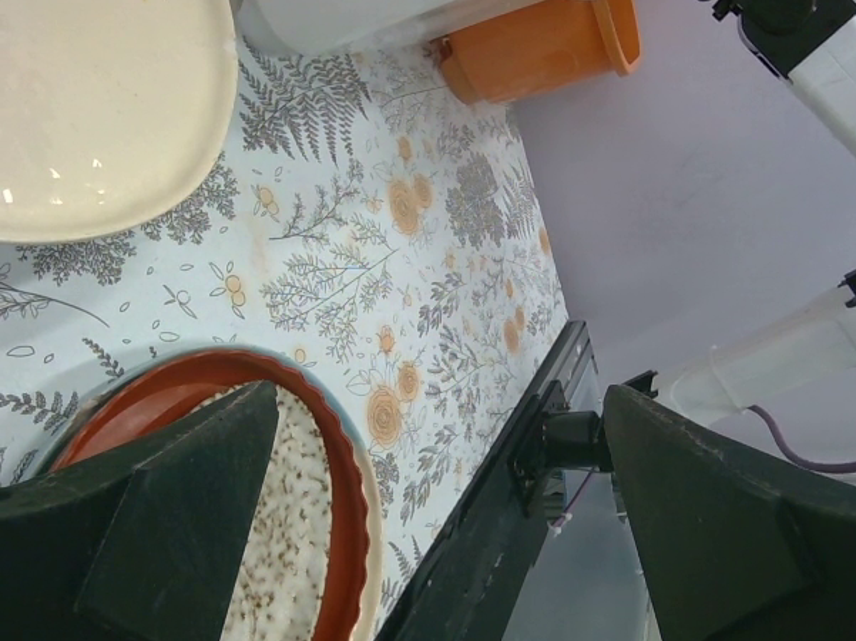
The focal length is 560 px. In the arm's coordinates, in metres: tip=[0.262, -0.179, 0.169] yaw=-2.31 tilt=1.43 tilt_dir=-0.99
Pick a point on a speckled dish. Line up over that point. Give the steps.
Speckled dish: pixel (178, 385)
Where the gripper would land: (103, 446)
Error right in the picture ≈ 0.013 m
Error up in the picture ≈ 0.026 m
Picture right, in the arm's axes = (cos(yaw), sin(yaw)) = (cos(-2.31), sin(-2.31)) = (-0.674, -0.739)
Picture up, in the arm's axes = (-sin(yaw), cos(yaw)) = (0.739, -0.674)
Move = error right × picture right + error up × picture up = 0.013 × (-0.674, -0.739) + 0.026 × (0.739, -0.674) = (0.010, -0.027) m
Target = tip + move = (0.262, -0.179) + (0.010, -0.027) = (0.272, -0.206) m
Distance to move = √(0.010² + (-0.027)²) = 0.029 m
Lined up already (within 0.02 m)? 0.029 ≥ 0.02, so no
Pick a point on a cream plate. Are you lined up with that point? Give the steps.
Cream plate: pixel (118, 80)
Where the gripper would land: (103, 446)
Error right in the picture ≈ -0.054 m (as if seen from straight overhead; perspective puts the point's pixel right of the landing spot)
Error up in the picture ≈ 0.119 m
Picture right, in the arm's axes = (cos(yaw), sin(yaw)) = (cos(-2.31), sin(-2.31)) = (-0.674, -0.739)
Picture up, in the arm's axes = (-sin(yaw), cos(yaw)) = (0.739, -0.674)
Move = error right × picture right + error up × picture up = -0.054 × (-0.674, -0.739) + 0.119 × (0.739, -0.674) = (0.124, -0.040) m
Target = tip + move = (0.262, -0.179) + (0.124, -0.040) = (0.386, -0.219) m
Distance to move = √(0.124² + (-0.040)²) = 0.130 m
Lined up (within 0.02 m)? 0.130 ≥ 0.02, so no
